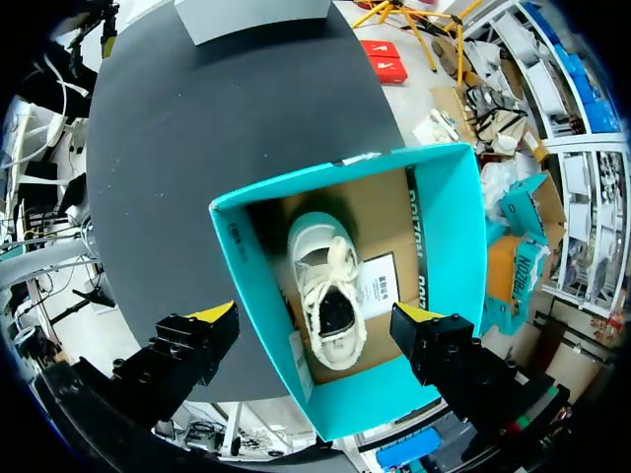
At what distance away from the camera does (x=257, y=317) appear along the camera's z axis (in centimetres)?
18.5

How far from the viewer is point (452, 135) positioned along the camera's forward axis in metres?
1.08

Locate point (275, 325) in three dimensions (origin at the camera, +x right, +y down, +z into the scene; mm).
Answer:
(-49, 109, 229)

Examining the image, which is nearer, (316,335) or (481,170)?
(316,335)

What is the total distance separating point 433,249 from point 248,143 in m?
0.34

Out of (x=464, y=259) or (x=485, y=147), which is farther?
(x=485, y=147)

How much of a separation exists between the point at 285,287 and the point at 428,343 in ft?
0.91

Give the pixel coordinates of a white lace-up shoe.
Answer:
[329, 296]

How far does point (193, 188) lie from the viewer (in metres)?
0.29

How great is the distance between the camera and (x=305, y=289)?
252mm

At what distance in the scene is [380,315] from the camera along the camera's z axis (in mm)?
362

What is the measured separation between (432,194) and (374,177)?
99mm

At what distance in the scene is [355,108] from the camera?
0.31 m

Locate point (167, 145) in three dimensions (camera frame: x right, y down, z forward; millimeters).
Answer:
(-265, -157, 273)

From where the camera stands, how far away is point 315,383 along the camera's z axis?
1.181 ft

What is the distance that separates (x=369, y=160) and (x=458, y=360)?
0.545 feet

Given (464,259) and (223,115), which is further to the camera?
(223,115)

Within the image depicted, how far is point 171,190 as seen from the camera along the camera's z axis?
28.7 cm
